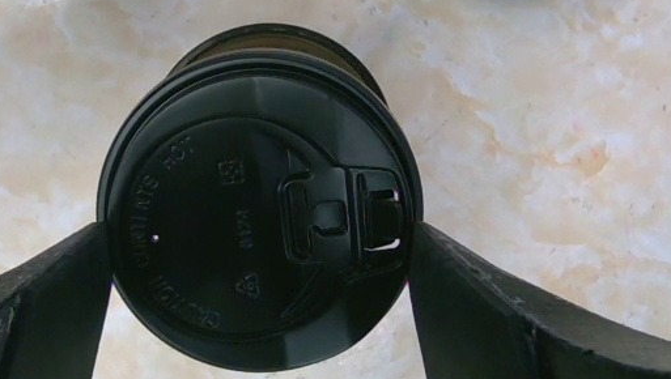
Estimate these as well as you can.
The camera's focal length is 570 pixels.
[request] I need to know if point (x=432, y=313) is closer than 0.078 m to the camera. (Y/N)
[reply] N.
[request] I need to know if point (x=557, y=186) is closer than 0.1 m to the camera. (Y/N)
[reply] N.
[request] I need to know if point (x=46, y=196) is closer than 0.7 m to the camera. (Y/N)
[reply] Y.
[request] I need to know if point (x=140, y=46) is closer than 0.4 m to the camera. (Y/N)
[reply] Y.
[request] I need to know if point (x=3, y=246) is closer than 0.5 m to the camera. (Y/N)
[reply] Y.
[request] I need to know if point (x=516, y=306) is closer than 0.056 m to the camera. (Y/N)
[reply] N.
